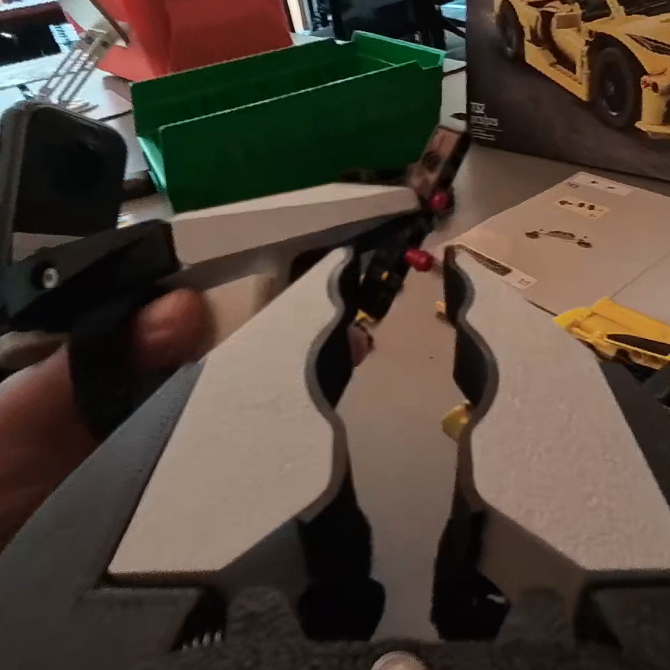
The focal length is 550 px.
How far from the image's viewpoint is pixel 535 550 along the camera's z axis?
0.211 ft

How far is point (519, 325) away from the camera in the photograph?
0.10 meters

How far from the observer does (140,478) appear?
0.261 feet

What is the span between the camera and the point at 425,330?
35.3cm

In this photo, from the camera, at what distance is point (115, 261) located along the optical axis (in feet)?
0.51

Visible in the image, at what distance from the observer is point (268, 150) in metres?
0.51

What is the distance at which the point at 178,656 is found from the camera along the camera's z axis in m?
0.06

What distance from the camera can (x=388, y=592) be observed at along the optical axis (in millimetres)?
228
